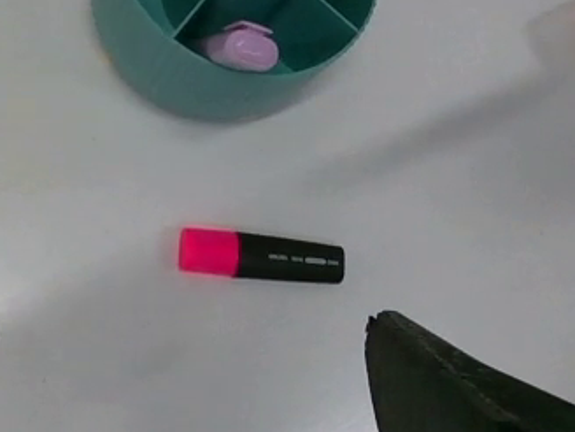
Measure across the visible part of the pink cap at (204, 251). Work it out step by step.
Physical size ~ 3.5 cm
Endpoints: (179, 250), (238, 254)
Apparent size = sqrt((238 - 179)**2 + (254 - 250)**2) = 59 px
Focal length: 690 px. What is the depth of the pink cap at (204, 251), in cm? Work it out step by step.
Distance = focal length * physical size / apparent size = 690 * 3.5 / 59 = 40.9 cm
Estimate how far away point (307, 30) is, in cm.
38.1
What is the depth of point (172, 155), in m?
0.419
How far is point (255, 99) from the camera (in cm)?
37.4
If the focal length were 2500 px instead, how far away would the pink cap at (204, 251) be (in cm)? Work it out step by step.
Distance = focal length * physical size / apparent size = 2500 * 3.5 / 59 = 148.3 cm
